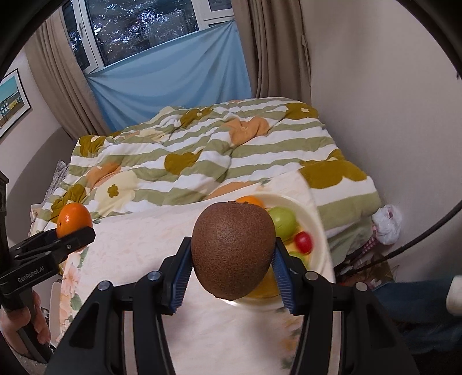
The camera sees the brown kiwi near x=233, y=242 at a depth of 9.1 centimeters.
Width-wise, the brown kiwi near x=233, y=242 comes in at 4.8 centimeters.
